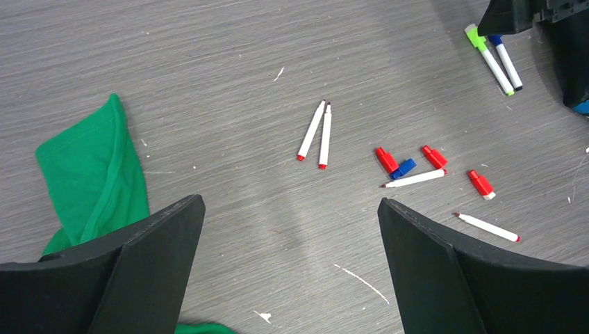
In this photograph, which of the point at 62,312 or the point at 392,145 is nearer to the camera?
the point at 62,312

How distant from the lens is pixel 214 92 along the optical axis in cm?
37.4

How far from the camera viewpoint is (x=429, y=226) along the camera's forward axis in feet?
0.335

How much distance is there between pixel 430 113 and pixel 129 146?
0.379 m

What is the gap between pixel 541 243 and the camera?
0.381 m

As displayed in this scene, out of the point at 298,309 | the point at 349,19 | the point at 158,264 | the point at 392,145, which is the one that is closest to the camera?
the point at 158,264

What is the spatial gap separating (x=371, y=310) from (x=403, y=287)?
261mm

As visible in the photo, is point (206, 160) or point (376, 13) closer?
point (206, 160)

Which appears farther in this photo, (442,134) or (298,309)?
(442,134)

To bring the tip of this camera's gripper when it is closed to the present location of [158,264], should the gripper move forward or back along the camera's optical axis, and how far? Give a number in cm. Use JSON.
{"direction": "back", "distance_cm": 4.9}

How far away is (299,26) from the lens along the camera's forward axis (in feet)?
1.323

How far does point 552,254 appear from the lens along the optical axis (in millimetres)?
380

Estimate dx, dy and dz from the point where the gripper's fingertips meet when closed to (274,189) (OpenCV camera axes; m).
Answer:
(-0.021, 0.007, 0.210)

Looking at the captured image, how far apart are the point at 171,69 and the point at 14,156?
20.0 cm

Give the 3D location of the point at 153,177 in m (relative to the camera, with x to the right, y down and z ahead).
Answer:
(-0.164, 0.009, 0.348)

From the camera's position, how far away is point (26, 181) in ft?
1.093

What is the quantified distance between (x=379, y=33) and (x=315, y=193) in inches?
9.49

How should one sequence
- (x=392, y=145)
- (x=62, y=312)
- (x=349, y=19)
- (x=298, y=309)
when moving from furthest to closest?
(x=349, y=19) → (x=392, y=145) → (x=298, y=309) → (x=62, y=312)

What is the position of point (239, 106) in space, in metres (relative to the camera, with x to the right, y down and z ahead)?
(-0.068, -0.078, 0.374)

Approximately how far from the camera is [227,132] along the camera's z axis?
0.367 meters

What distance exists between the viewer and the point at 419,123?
39.5 centimetres

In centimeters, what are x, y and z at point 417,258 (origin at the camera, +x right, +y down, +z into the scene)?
(4.2, 3.1, 10.3)

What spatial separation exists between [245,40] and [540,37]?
0.431 meters

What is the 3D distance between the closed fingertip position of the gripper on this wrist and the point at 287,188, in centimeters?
21.2

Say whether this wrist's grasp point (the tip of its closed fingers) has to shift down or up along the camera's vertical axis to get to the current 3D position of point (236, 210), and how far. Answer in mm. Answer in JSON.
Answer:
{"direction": "down", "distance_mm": 31}

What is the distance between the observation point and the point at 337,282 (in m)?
0.347

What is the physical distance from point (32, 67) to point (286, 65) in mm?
307
